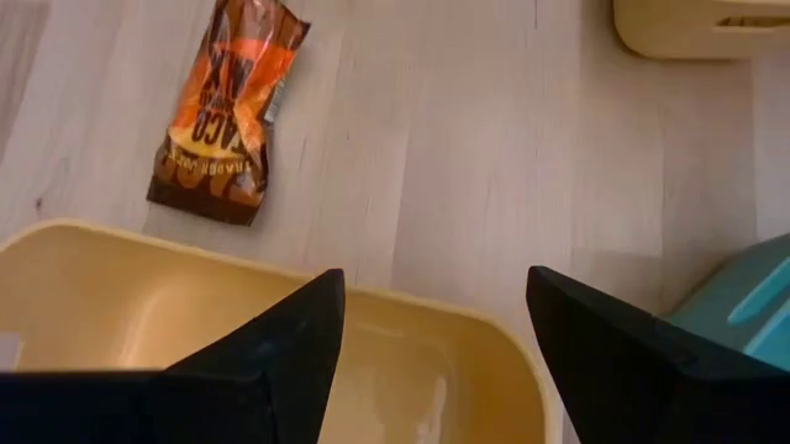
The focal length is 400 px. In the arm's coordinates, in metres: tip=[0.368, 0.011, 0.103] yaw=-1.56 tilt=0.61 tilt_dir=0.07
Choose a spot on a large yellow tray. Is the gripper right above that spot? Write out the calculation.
Large yellow tray: pixel (119, 300)
Going straight down, the gripper lands at: (430, 296)
Gap right in the image ≈ -0.152 m
Gap up in the image ≈ 0.003 m
Image right, in the arm's axes = (cos(yaw), sin(yaw)) = (cos(-1.56), sin(-1.56)) = (0.011, -1.000)
Image up, in the arm's axes = (-sin(yaw), cos(yaw)) = (1.000, 0.011)
Move = gap right × image right + gap up × image up = -0.152 × (0.011, -1.000) + 0.003 × (1.000, 0.011) = (0.001, 0.152) m
New position = tip + move = (0.368, 0.011) + (0.001, 0.152) = (0.369, 0.163) m
Distance to move = √(0.001² + 0.152²) = 0.152 m
Lined up (within 0.02 m)? 0.152 ≥ 0.02, so no
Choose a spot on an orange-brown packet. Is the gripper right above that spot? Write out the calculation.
Orange-brown packet: pixel (210, 179)
Going straight down, the gripper lands at: (430, 296)
Gap right in the image ≈ -0.111 m
Gap up in the image ≈ 0.065 m
Image right, in the arm's axes = (cos(yaw), sin(yaw)) = (cos(-1.56), sin(-1.56)) = (0.011, -1.000)
Image up, in the arm's axes = (-sin(yaw), cos(yaw)) = (1.000, 0.011)
Move = gap right × image right + gap up × image up = -0.111 × (0.011, -1.000) + 0.065 × (1.000, 0.011) = (0.064, 0.112) m
New position = tip + move = (0.368, 0.011) + (0.064, 0.112) = (0.432, 0.123) m
Distance to move = √(0.064² + 0.112²) = 0.129 m
Lined up (within 0.02 m)? 0.129 ≥ 0.02, so no
